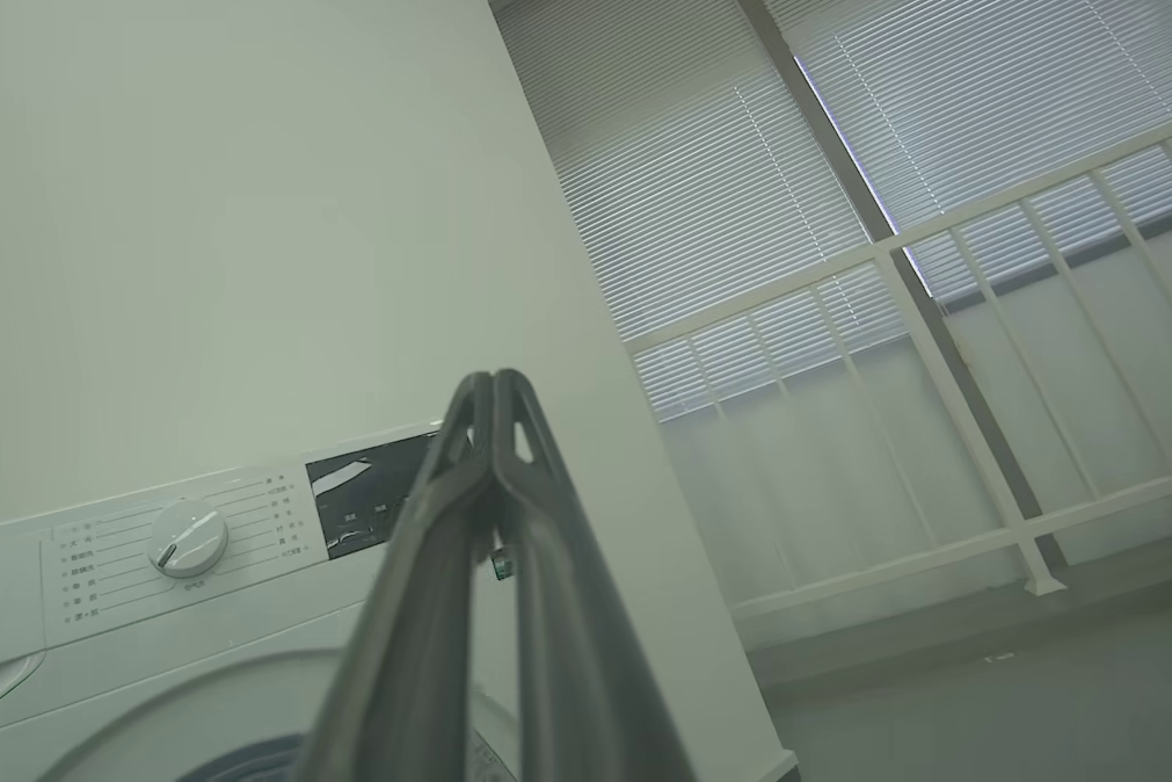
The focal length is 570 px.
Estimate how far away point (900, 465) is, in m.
1.573
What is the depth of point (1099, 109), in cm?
141.0
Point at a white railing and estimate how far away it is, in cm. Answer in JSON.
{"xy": [1019, 530], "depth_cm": 145.3}
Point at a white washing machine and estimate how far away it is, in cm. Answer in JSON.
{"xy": [26, 650], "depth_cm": 36.6}
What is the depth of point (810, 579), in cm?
169.4
